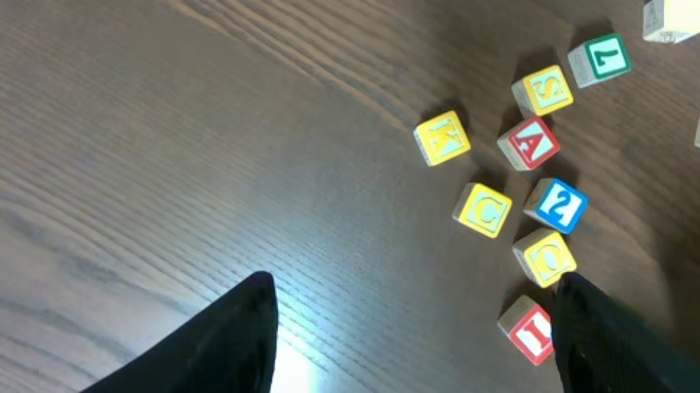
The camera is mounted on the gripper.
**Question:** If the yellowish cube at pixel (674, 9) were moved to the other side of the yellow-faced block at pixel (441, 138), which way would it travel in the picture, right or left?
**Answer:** left

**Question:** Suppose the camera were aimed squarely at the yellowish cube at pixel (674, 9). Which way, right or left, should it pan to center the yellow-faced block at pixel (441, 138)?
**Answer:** left

